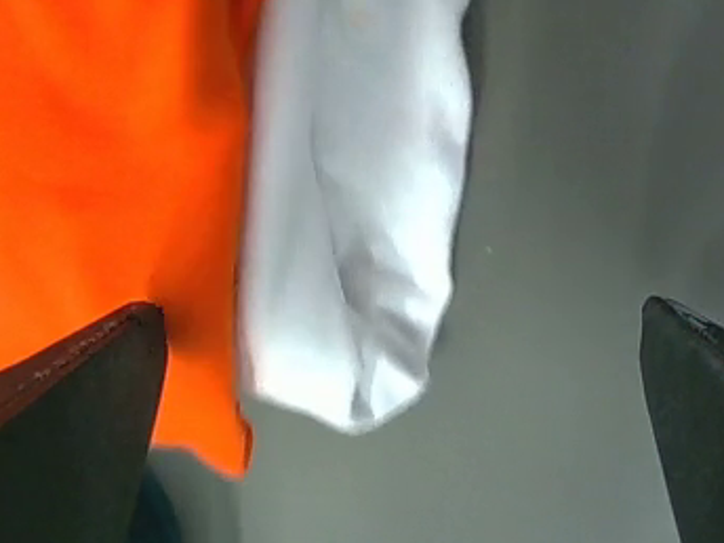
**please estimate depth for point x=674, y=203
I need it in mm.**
145 mm.

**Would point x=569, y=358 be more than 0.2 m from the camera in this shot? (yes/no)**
No.

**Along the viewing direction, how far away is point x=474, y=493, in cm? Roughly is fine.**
21 cm.

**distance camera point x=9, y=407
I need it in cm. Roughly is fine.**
10 cm.

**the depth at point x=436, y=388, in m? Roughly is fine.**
0.20 m.

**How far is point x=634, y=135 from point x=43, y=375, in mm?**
103 mm.

